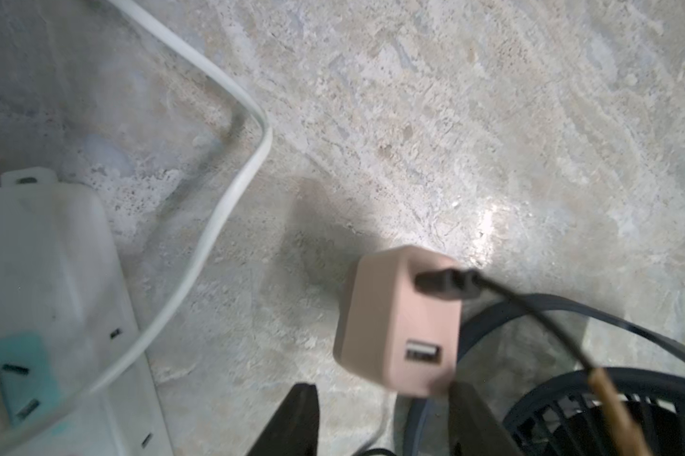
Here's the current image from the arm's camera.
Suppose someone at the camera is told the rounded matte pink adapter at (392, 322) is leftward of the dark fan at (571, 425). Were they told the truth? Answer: yes
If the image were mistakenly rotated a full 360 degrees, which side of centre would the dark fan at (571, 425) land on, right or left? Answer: right
